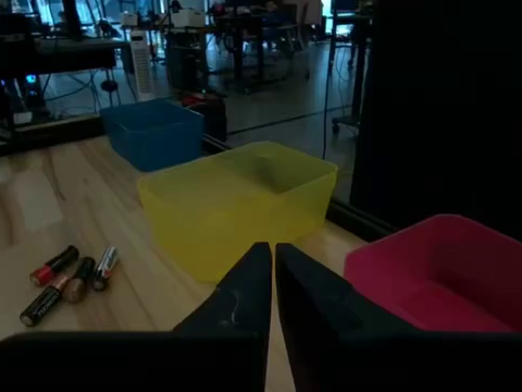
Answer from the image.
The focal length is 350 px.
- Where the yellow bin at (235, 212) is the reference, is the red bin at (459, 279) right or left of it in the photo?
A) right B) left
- A) right
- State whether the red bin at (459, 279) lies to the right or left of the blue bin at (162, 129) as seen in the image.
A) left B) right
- B) right
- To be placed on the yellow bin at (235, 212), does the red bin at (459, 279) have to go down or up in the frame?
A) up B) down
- A) up
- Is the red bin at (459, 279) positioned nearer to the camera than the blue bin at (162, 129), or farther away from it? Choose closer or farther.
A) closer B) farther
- A) closer
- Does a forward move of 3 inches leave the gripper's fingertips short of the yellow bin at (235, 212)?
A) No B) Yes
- B) Yes
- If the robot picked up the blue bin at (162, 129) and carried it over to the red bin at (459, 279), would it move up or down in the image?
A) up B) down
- B) down
